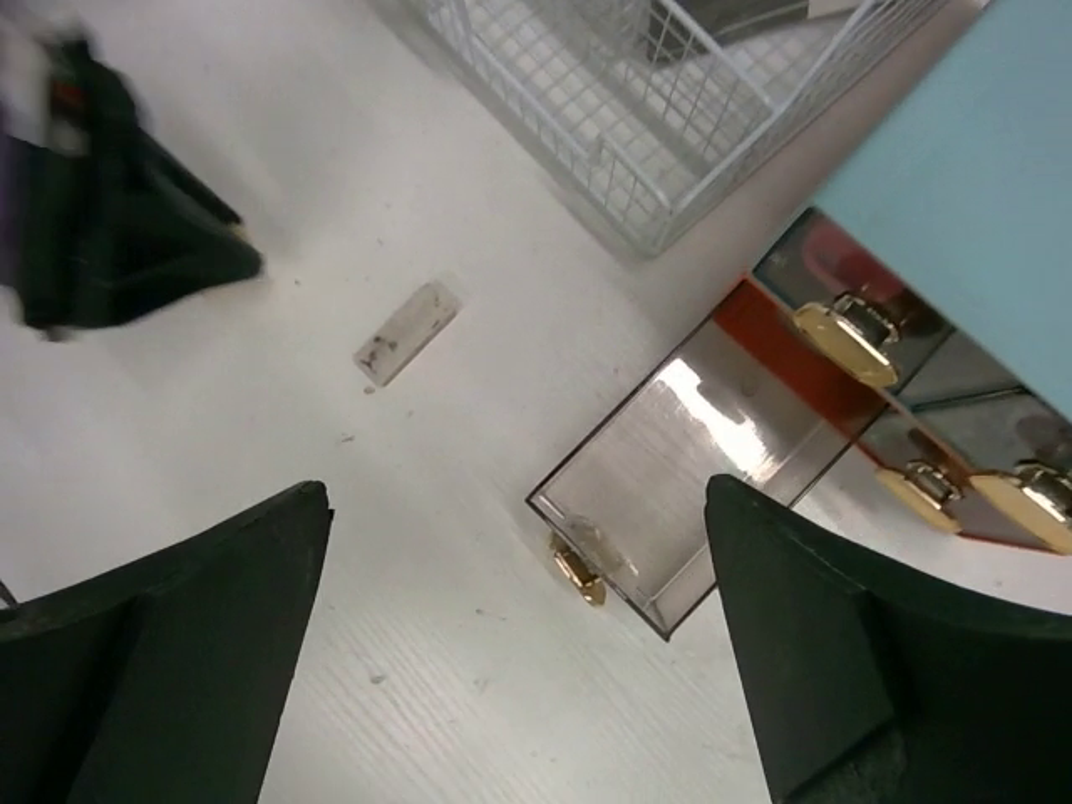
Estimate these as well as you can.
[request] Trimming a strip off just one side edge, which side, right or left, would you crop to cut out the gold knob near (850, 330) but keep the dirty white eraser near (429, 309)?
[reply] right
[request] A cursor meant for the dirty white eraser was placed on the gold knob by mistake. Which direction, as seen in this photo, corrects it: right or left?
[reply] left
[request] Which direction should the gold knob be pushed, away from the camera or toward the camera, so it ends up the same distance from the lens as the dirty white eraser?
[reply] away from the camera
[request] Considering only the dirty white eraser and the gold knob, is the dirty white eraser in the foreground or the background?
[reply] the background
